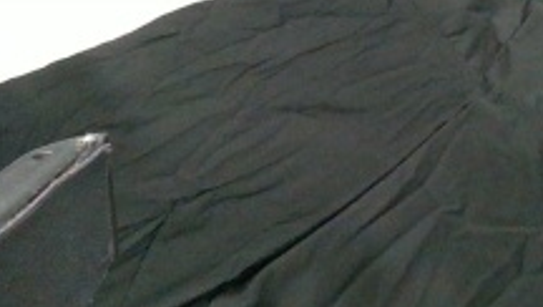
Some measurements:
<question>How far do you reckon the spot at pixel column 473, row 137 is from the spot at pixel column 378, row 177, in mm?</question>
<answer>46</answer>
<question>the camera and the spot at pixel column 272, row 152 less than 200 mm apart?</question>
<answer>No.</answer>
<question>For my depth test, please say which of the spot at pixel column 458, row 56 and the spot at pixel column 333, row 273 is the farther object.</question>
<answer>spot at pixel column 458, row 56</answer>
<question>At what distance from the camera does the spot at pixel column 473, row 137 appear, in mm?</question>
<answer>231</answer>
<question>How much is the distance from the spot at pixel column 272, row 152 to the spot at pixel column 121, row 179, in mm?</question>
<answer>71</answer>
<question>At what distance from the camera does the spot at pixel column 378, row 177 appear, in mm?</question>
<answer>228</answer>
